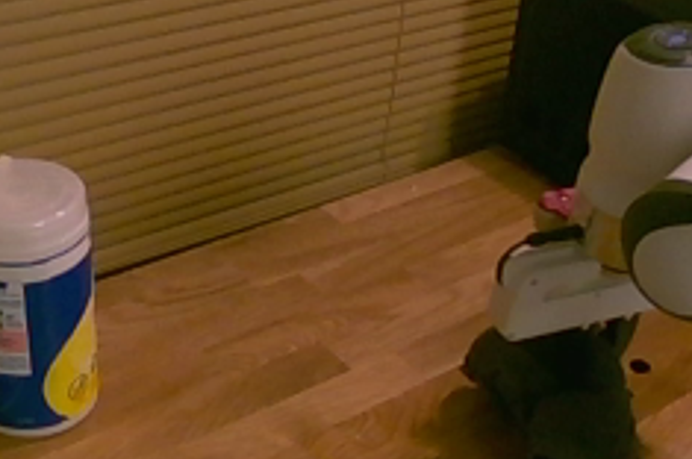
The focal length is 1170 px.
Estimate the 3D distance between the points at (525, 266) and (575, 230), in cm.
4.6
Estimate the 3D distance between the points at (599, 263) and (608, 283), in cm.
3.2
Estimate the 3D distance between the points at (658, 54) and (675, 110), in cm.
3.9
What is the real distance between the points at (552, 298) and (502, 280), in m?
0.04
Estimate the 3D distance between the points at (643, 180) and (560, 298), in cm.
13.0
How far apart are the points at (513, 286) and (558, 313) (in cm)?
5.1
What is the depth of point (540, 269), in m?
0.88
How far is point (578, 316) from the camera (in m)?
0.93
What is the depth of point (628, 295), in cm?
93.0
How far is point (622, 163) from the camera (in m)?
0.81
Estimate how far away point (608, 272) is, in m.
0.90
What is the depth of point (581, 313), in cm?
92.6
